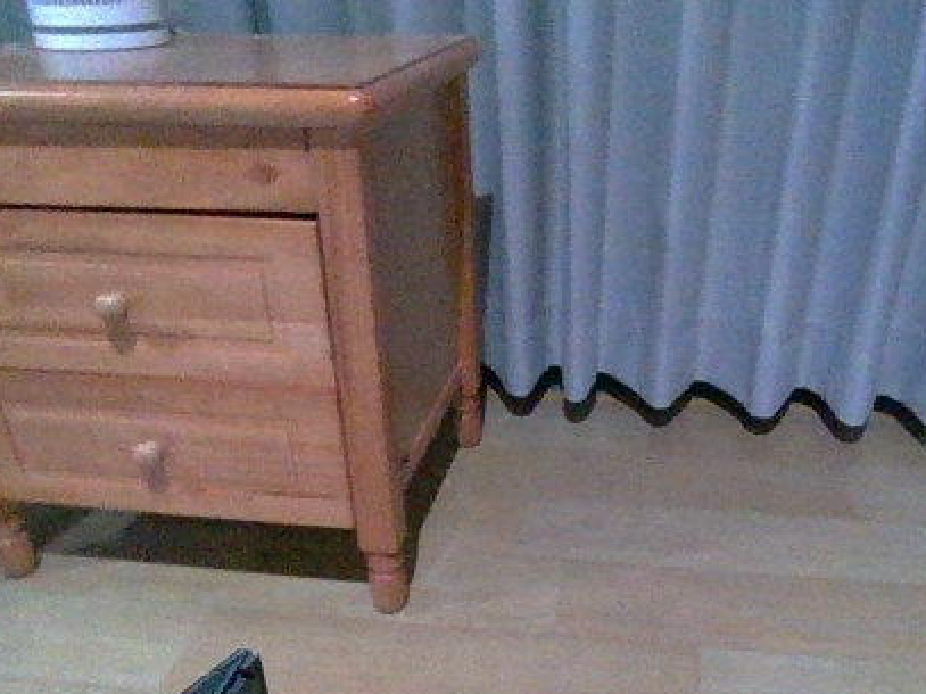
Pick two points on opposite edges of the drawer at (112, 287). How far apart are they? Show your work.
Physical span ≈ 14.0 cm
Edges: (109, 371), (115, 214)
Span in the image = √((115 − 109)² + (371 − 214)²) = 157 px
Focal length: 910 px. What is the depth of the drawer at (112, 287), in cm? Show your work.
Distance from the camera = focal length × physical span / span in the image = 910 × 14.0 / 157 = 81.1 cm
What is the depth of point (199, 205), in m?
0.71
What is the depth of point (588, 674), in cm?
87.7
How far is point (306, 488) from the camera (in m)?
0.84
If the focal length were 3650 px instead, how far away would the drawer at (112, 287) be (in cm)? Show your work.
Distance from the camera = focal length × physical span / span in the image = 3650 × 14.0 / 157 = 325.5 cm
